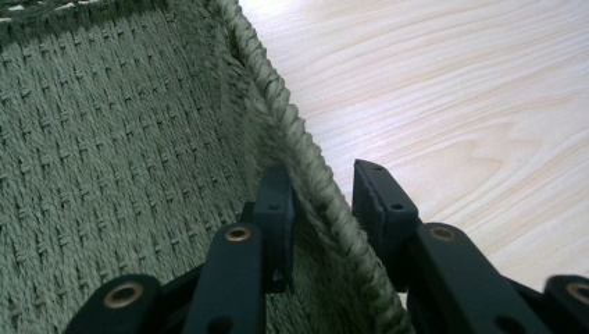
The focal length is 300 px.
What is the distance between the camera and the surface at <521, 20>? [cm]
27.7 cm
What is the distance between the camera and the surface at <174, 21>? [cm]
21.3 cm
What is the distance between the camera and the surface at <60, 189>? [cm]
16.8 cm
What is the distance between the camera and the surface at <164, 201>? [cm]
17.3 cm
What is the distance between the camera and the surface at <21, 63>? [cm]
19.0 cm
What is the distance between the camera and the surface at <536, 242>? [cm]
20.3 cm
